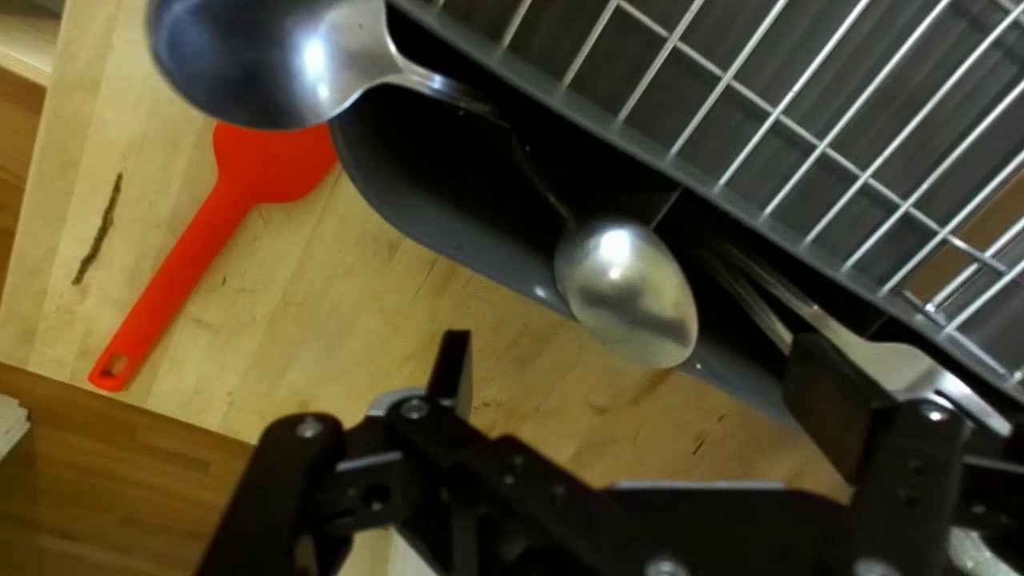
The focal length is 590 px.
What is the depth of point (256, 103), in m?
0.117
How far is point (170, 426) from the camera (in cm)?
156.4
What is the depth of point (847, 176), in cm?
29.0
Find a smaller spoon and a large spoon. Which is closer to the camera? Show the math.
Smaller spoon: at (628, 296), depth ≈ 16.8 cm
Large spoon: at (272, 63), depth ≈ 11.5 cm
Compare the depths: 11.5 < 16.8
Closer: large spoon
